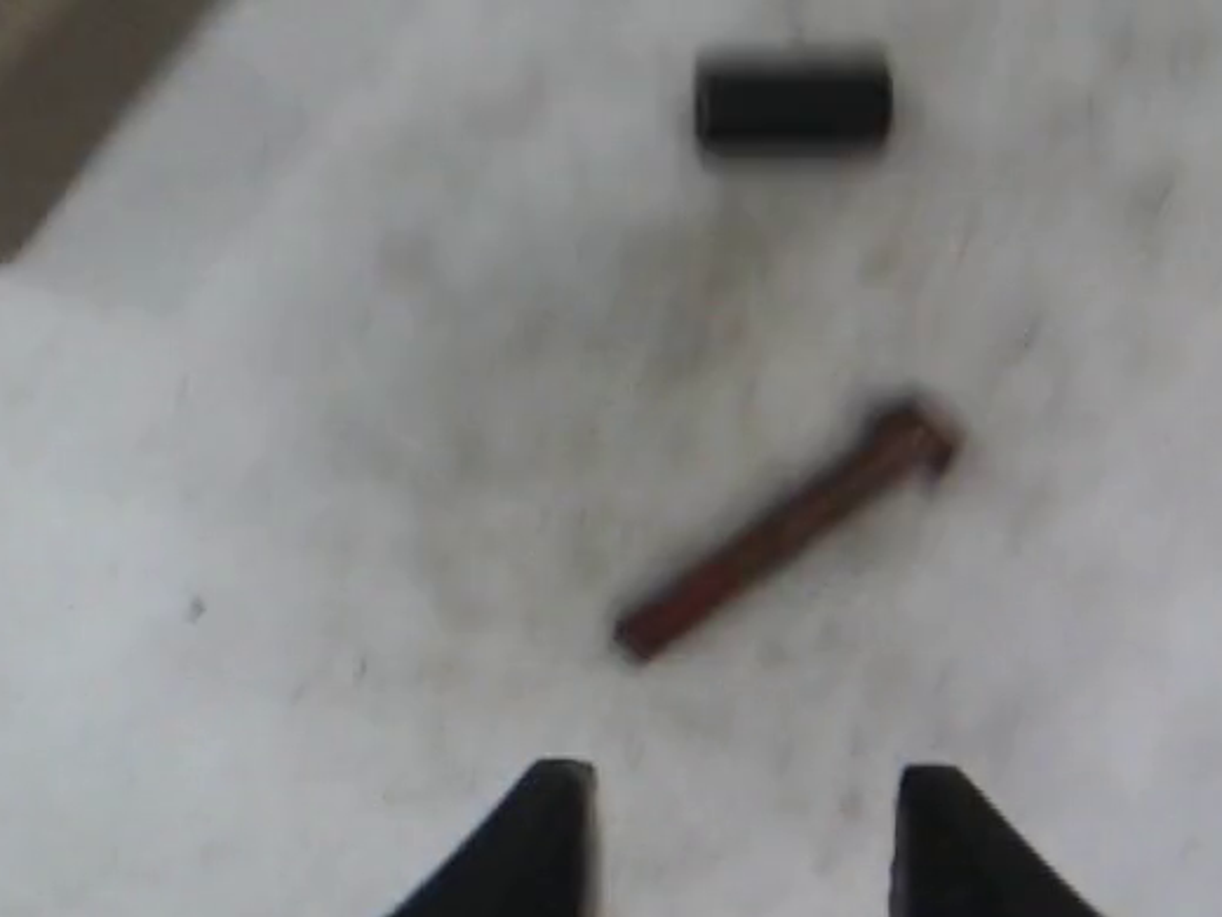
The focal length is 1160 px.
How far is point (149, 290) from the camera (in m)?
0.213
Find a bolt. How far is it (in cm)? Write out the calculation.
Location: (783, 530)
Edges: (614, 627), (944, 419)
Span in pixels = √((944 - 614)² + (627 - 419)²) = 390 px
Physical span ≈ 8.4 cm
Distance from the camera = focal length · physical span / span in pixels = 1160 · 8.4 / 390 = 25.0 cm
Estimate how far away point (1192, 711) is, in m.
0.255
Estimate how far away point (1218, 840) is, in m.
0.251
